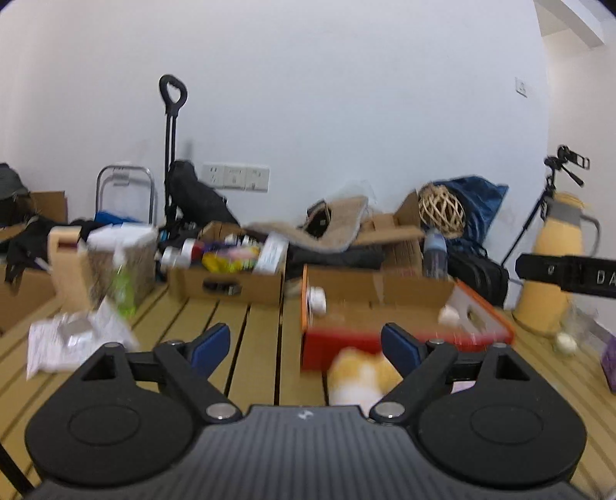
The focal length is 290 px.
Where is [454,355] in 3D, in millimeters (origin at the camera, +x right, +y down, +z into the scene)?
(51, 35, 87)

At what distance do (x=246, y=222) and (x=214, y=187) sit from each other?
0.611 feet

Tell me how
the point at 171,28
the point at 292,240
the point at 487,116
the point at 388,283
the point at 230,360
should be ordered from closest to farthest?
the point at 230,360 → the point at 388,283 → the point at 292,240 → the point at 171,28 → the point at 487,116

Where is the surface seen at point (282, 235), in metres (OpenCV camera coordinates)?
(-0.059, -0.052, 0.696)

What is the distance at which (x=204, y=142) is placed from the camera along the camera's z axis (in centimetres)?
99.4

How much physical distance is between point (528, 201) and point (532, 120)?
43.8 centimetres

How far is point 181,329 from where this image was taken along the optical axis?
1.355 feet

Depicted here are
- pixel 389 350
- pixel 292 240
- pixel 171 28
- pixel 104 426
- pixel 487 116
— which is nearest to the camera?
pixel 104 426

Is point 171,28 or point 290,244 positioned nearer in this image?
point 290,244

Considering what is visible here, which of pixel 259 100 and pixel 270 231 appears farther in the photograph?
pixel 259 100

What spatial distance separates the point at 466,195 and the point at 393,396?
1059mm

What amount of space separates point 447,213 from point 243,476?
3.512 ft

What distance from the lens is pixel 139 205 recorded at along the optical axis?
1.028 meters

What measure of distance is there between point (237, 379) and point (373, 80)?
3.649ft

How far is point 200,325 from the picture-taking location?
0.433 m

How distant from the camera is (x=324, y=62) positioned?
0.931 metres

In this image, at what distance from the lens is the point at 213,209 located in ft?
2.771

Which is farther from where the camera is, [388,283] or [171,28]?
[171,28]

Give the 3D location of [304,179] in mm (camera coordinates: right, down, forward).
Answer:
(-9, -291, 1061)

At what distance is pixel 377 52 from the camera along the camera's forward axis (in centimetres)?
92.4

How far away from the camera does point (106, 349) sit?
0.080m

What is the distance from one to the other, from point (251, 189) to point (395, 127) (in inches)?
24.13

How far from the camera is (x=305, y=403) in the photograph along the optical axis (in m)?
0.304
